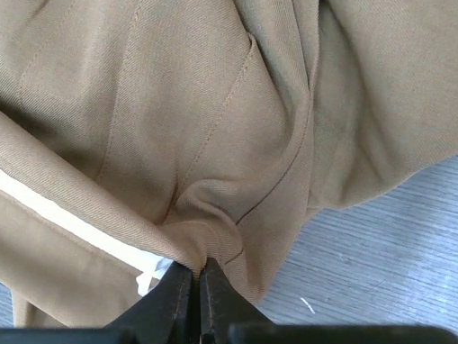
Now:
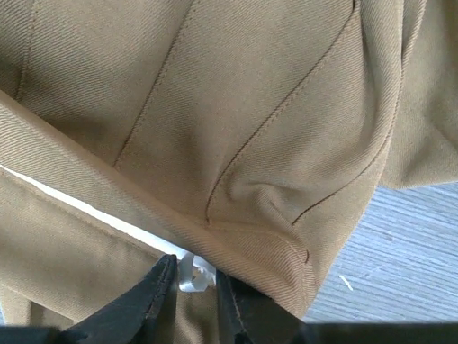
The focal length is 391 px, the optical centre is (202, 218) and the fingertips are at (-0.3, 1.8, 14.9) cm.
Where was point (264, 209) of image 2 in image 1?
[211, 212]
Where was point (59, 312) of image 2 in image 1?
[52, 314]
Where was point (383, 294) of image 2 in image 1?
[347, 319]
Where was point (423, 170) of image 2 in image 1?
[353, 189]
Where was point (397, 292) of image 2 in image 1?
[360, 317]
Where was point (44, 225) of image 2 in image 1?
[42, 243]
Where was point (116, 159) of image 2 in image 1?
[96, 177]
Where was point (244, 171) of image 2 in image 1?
[196, 179]
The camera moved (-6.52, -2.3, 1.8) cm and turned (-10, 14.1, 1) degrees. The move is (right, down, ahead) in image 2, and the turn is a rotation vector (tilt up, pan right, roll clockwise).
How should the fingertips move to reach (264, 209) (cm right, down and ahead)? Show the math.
Match in image 1: (211, 212)
Lens distortion: small
Without the rotation = (211, 212) rotated by (10, -14.1, -1) degrees = (112, 142)
Parallax in x = 112 − 264 = -152 px
Pixels from centre = 112 − 202 = -90 px
Depth = (focal length × move right − pixels from centre × move ahead) / parallax = (391 × (-6.52) − (-90) × 1.8) / (-152) = (-2549.32 − (-162)) / (-152) = -2387.32 / (-152) = 15.7 cm
Right of the camera = (x − centre x) × depth / focal length = (264 − 202) × 15.7 / 391 = 2.5 cm
Down from the camera = (y − centre y) × depth / focal length = (209 − 218) × 15.7 / 391 = -0.4 cm
Offset = (right, down, depth) − fingertips = (2.5, -0.4, 15.7) − (-0.3, 1.8, 14.9) = (2.8, -2.2, 0.8) cm
Would the fingertips close on that exact spot? no
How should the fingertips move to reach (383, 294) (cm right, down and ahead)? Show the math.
Match in image 1: (347, 319)
Lens distortion: small
Without the rotation = (347, 319) rotated by (10, -14.1, -1) degrees = (243, 243)
Parallax in x = 243 − 383 = -140 px
Pixels from centre = 243 − 202 = 41 px
Depth = (focal length × move right − pixels from centre × move ahead) / parallax = (391 × (-6.52) − 41 × 1.8) / (-140) = (-2549.32 − 73.8) / (-140) = -2623.12 / (-140) = 18.7 cm
Right of the camera ≈ 8.8 cm
Down from the camera ≈ 3.7 cm
Offset = (right, down, depth) − fingertips = (8.8, 3.7, 18.7) − (-0.3, 1.8, 14.9) = (9.1, 1.9, 3.8) cm
Would the fingertips close on that exact spot? no
